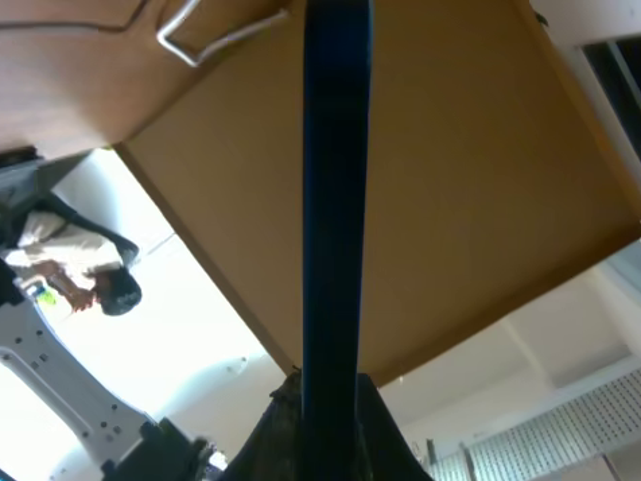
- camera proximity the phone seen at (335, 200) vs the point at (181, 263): the phone seen at (335, 200)
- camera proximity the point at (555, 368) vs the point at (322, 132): the point at (322, 132)
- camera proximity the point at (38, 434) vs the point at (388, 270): the point at (388, 270)
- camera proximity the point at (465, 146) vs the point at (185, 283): the point at (465, 146)
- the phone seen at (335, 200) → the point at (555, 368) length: 10 feet
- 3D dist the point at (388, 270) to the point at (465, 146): 1 foot
